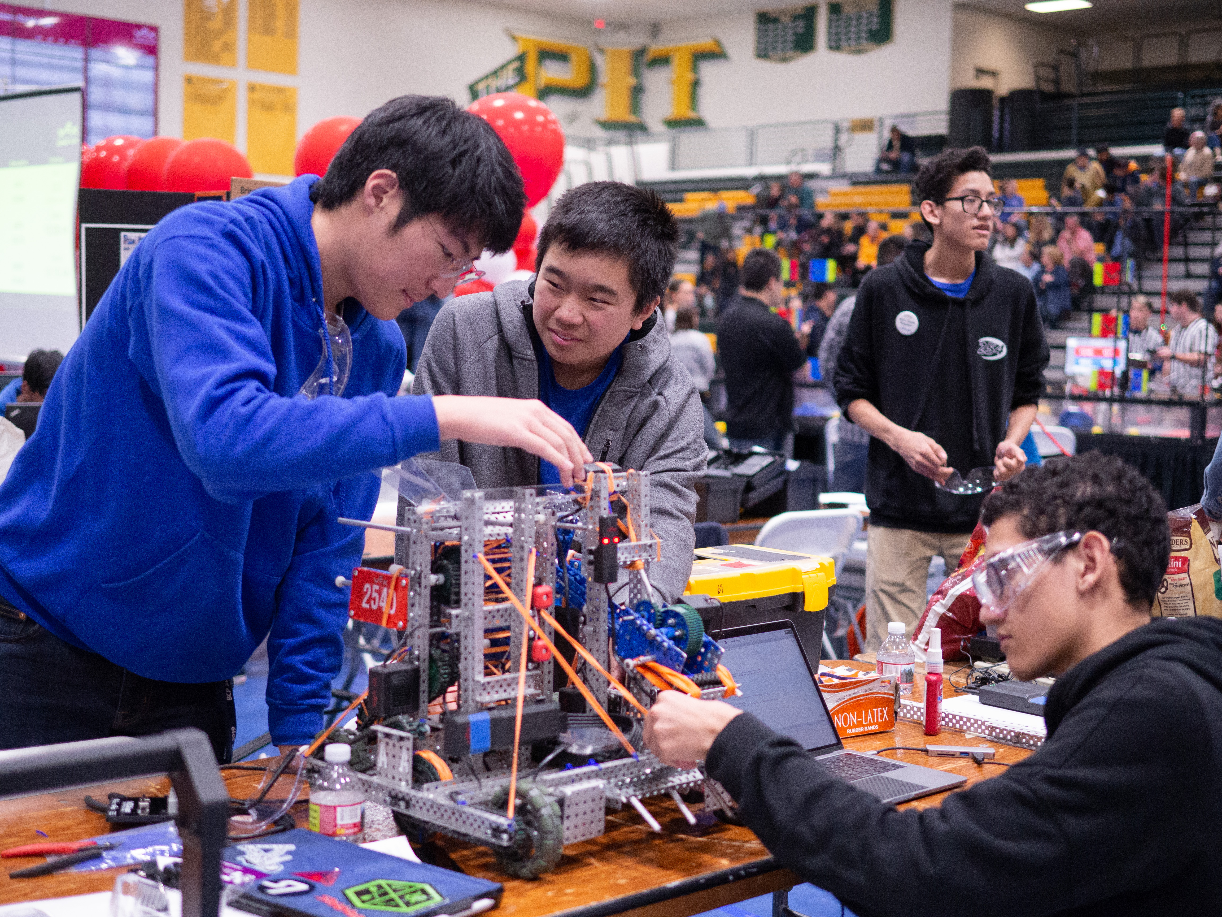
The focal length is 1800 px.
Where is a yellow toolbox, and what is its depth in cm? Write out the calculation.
Location: (762, 589)
Edges: (688, 580), (830, 598)
Span in pixels = sqrt((830 - 688)**2 + (598 - 580)**2) = 143 px
True span ~ 22.4 cm
Distance = focal length * true span / span in pixels = 1800 * 22.4 / 143 = 282.0 cm
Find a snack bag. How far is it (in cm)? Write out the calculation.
Location: (953, 605)
Edges: (923, 660), (983, 526)
Span in pixels = sqrt((983 - 923)**2 + (660 - 526)**2) = 147 px
True span ~ 24.2 cm
Distance = focal length * true span / span in pixels = 1800 * 24.2 / 147 = 296.3 cm
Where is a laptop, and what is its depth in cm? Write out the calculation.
Location: (809, 714)
Edges: (716, 634), (914, 797)
Span in pixels = sqrt((914 - 716)**2 + (797 - 634)**2) = 256 px
True span ~ 32.9 cm
Distance = focal length * true span / span in pixels = 1800 * 32.9 / 256 = 231.3 cm
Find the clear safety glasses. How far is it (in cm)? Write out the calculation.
Location: (1018, 569)
Edges: (977, 597), (1080, 532)
Span in pixels = sqrt((1080 - 977)**2 + (597 - 532)**2) = 122 px
True span ~ 13.1 cm
Distance = focal length * true span / span in pixels = 1800 * 13.1 / 122 = 193.3 cm
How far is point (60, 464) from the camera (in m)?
2.054
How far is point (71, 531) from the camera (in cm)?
206.2
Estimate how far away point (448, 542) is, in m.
2.017
